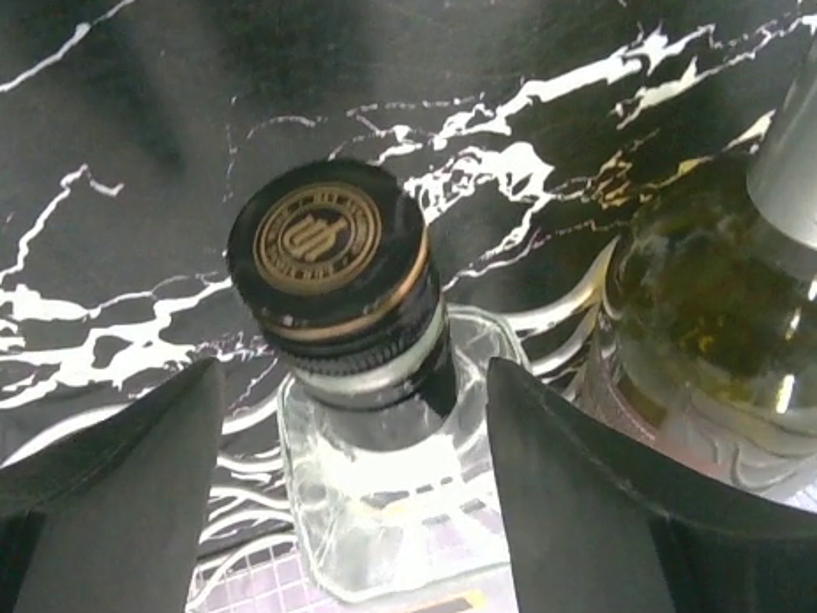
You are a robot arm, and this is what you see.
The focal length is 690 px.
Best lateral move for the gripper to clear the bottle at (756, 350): left.
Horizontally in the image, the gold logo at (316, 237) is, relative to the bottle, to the left.
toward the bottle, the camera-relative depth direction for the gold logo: farther
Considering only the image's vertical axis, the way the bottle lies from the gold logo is down.
